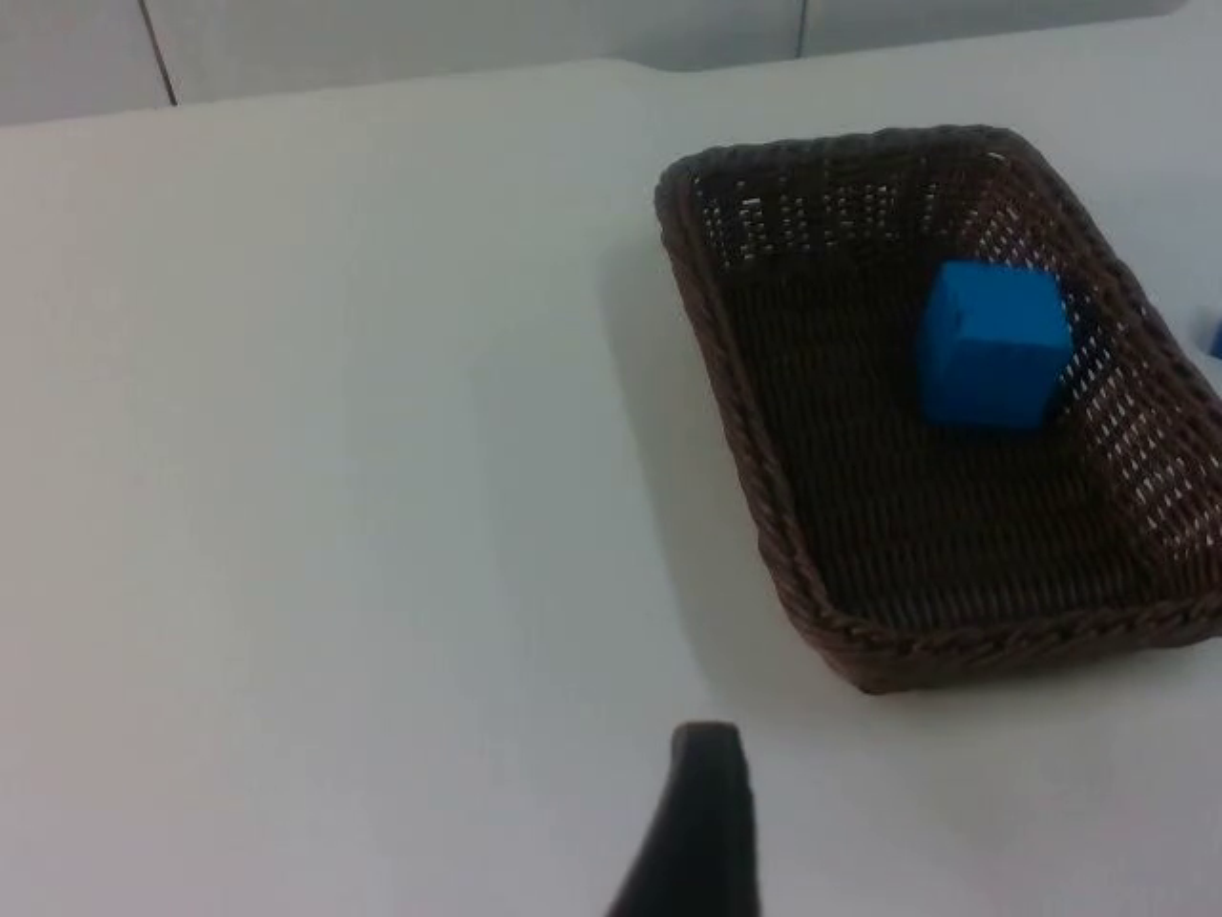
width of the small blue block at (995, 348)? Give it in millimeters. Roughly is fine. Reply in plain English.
Somewhere near 68mm.
